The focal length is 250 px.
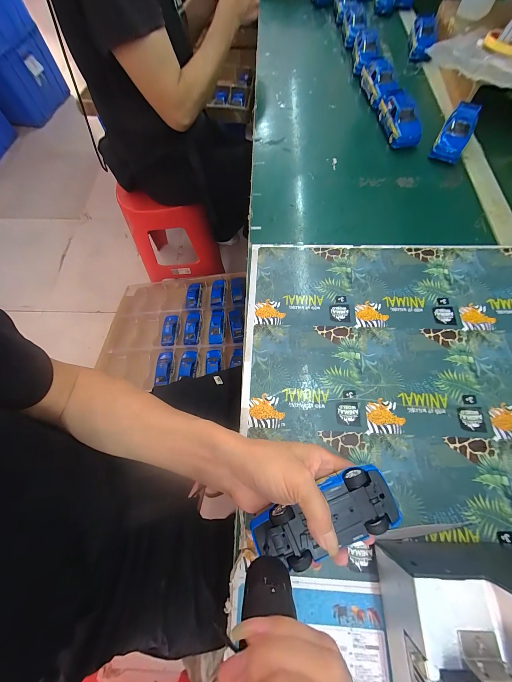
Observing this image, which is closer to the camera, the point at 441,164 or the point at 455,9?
the point at 441,164

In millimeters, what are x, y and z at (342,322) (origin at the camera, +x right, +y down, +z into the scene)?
(122, -26, 356)

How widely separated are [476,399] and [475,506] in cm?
11.8

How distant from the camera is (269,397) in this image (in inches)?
12.69

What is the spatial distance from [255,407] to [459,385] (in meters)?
0.258

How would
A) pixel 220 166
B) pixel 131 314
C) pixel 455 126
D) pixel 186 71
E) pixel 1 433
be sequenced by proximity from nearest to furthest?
pixel 1 433
pixel 455 126
pixel 186 71
pixel 220 166
pixel 131 314

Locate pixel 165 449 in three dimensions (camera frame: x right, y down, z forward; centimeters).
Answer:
(-9.4, 11.3, 26.2)

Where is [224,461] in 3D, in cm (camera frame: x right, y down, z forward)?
(-2.9, 11.4, 23.8)

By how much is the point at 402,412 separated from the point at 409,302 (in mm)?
157

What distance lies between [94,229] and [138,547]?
1.690 meters

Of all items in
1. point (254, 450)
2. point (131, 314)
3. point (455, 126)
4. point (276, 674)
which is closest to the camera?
point (276, 674)

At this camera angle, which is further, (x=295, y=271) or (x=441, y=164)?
(x=441, y=164)

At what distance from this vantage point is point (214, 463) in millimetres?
243

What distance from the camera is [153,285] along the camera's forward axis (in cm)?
103.7

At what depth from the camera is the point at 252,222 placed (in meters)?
0.428

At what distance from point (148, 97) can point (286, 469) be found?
79.9cm

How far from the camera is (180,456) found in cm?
25.6

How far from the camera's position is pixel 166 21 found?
56.1 cm

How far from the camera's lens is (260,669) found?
106 millimetres

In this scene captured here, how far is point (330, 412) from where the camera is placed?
12.30 inches

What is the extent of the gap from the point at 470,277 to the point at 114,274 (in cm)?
178.2

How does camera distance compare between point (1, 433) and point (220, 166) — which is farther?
point (220, 166)

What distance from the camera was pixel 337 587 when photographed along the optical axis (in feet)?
0.812
